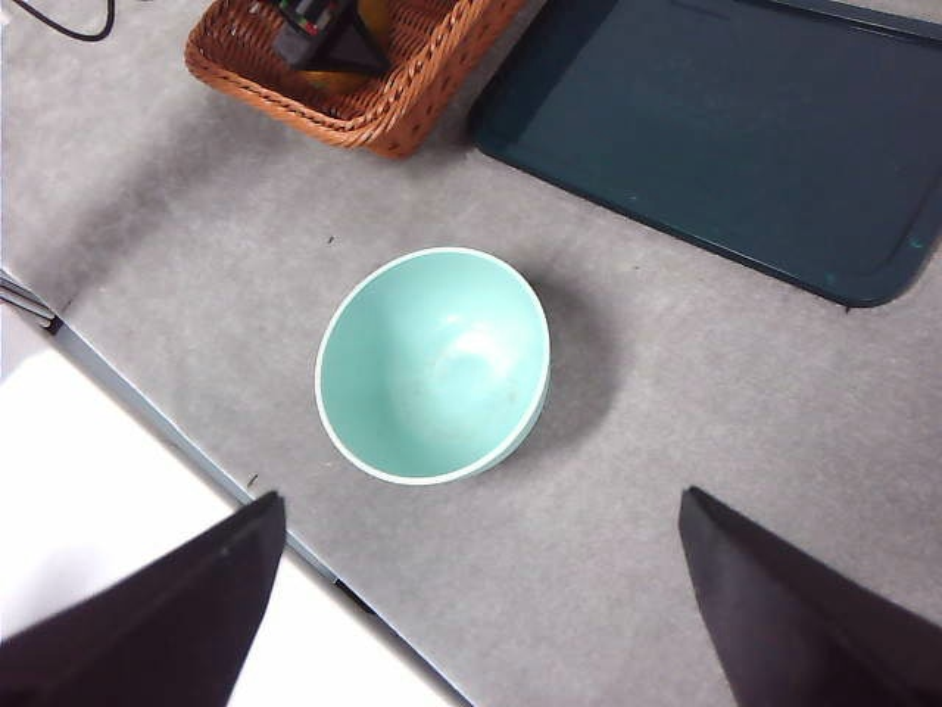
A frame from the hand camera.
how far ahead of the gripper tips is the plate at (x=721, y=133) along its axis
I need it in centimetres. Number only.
28.6
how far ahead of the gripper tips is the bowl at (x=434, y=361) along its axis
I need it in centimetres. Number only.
24.4
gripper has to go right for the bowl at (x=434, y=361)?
no
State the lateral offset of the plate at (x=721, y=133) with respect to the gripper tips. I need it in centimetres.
13.3 to the right
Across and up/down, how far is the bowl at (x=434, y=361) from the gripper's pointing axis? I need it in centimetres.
2.8 to the left, then 6.9 down
